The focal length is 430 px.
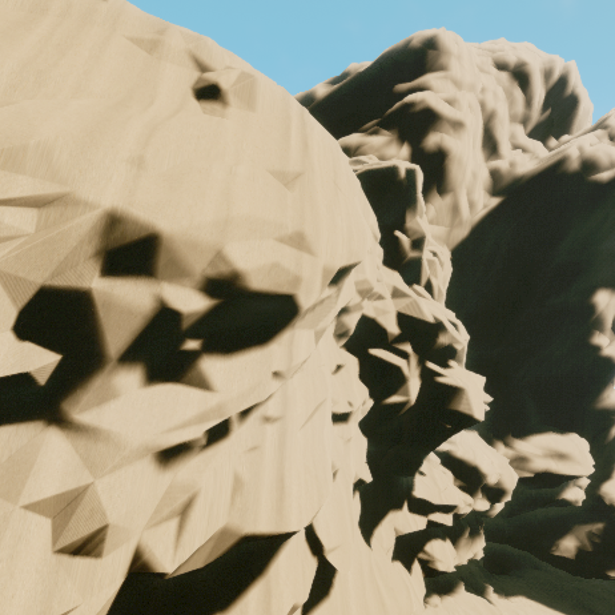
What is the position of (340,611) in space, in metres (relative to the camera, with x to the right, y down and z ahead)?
(0.69, 6.93, 10.59)

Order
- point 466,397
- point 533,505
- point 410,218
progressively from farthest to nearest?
point 533,505, point 410,218, point 466,397

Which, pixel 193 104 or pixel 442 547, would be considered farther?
pixel 442 547

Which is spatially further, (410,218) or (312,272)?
(410,218)

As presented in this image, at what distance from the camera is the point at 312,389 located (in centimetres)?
907

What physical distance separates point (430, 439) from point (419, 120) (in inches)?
656

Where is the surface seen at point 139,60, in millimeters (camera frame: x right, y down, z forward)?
(-3454, -5074, 8057)

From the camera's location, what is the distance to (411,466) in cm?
1645

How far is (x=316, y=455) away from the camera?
869cm

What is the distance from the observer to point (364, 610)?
39.3ft

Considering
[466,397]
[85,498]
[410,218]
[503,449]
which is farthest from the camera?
[503,449]

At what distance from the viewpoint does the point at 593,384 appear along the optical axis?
106 ft

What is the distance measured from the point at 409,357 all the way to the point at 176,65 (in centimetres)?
1118

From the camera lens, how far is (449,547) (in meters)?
21.7

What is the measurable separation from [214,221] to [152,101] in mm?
3601

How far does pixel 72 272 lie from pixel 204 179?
2347mm

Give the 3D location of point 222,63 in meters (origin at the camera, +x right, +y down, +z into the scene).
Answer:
(-1.98, -5.73, 9.34)

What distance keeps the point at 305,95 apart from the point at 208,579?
88.9ft

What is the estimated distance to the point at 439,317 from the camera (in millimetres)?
15297

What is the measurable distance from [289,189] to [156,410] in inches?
181

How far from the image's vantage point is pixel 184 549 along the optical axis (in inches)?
232

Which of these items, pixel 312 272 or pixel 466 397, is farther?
pixel 466 397

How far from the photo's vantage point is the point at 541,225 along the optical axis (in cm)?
2788
